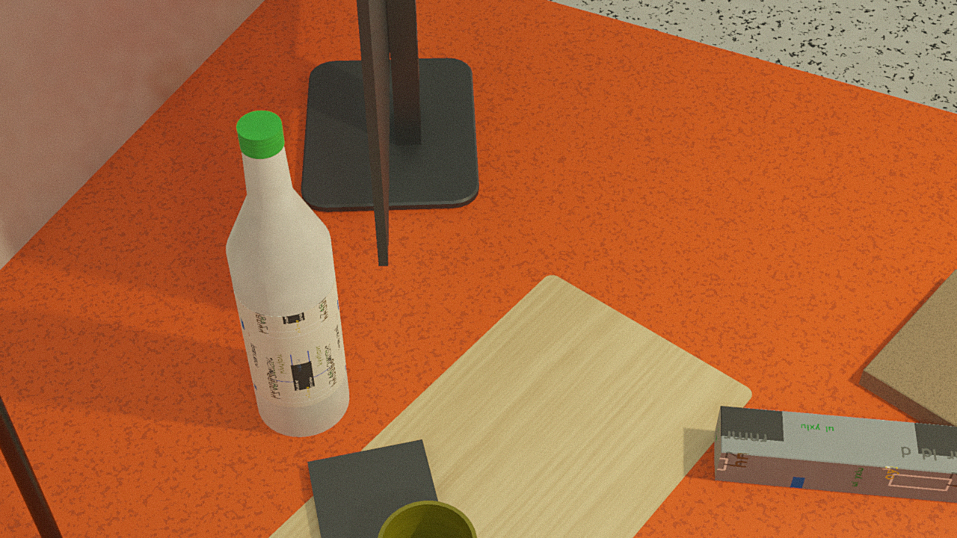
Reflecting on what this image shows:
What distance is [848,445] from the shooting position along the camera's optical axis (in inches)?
40.09

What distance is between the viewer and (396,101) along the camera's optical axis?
125.7 cm

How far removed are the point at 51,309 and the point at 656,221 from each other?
55.6 centimetres

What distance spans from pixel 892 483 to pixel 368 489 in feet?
1.330

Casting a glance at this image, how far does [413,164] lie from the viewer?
4.197 ft

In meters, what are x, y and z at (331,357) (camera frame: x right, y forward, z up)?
(-0.114, 1.025, -0.069)

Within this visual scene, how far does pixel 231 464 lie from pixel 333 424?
0.088 metres

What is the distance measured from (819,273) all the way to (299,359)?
489 mm

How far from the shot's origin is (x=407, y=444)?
1058 millimetres

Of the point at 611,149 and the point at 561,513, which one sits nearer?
the point at 561,513

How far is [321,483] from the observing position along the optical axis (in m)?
1.033

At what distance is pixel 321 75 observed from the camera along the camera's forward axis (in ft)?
4.500

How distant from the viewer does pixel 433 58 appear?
4.563 feet

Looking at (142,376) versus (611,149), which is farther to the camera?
(611,149)

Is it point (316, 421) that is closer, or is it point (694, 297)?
point (316, 421)

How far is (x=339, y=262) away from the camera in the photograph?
120.5cm

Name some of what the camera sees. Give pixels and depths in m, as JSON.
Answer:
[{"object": "monitor", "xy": [416, 137], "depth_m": 1.292}]

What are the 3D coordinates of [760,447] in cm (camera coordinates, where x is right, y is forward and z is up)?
(21.7, 101.7, -13.8)
